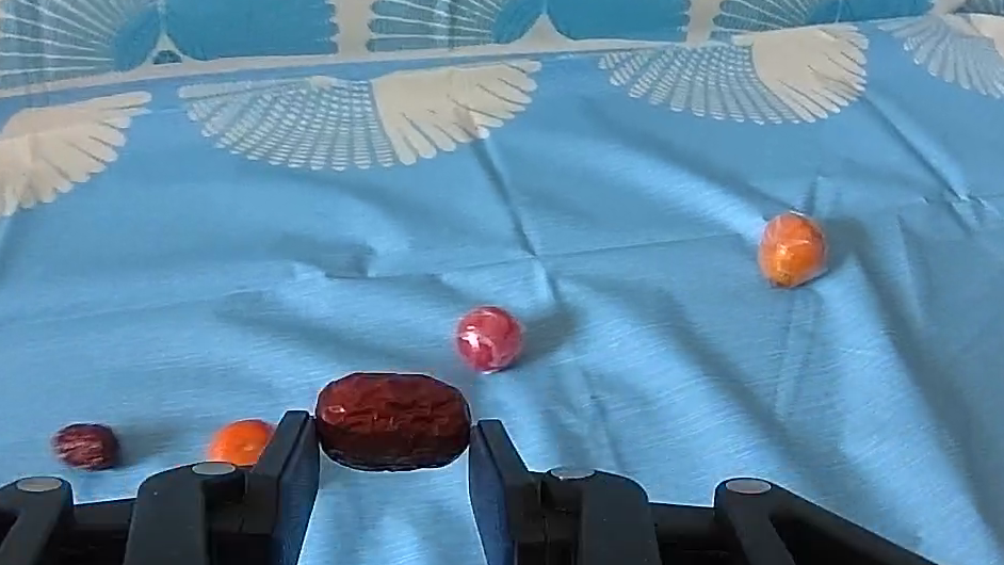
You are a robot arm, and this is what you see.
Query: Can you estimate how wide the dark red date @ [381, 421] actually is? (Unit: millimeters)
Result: 18 millimeters
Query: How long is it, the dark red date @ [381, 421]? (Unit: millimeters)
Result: 27 millimeters
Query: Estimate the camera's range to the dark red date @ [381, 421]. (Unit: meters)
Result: 0.14 meters
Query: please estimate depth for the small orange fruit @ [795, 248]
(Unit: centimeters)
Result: 39 centimeters
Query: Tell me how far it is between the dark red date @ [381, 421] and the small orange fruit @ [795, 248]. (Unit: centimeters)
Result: 33 centimeters
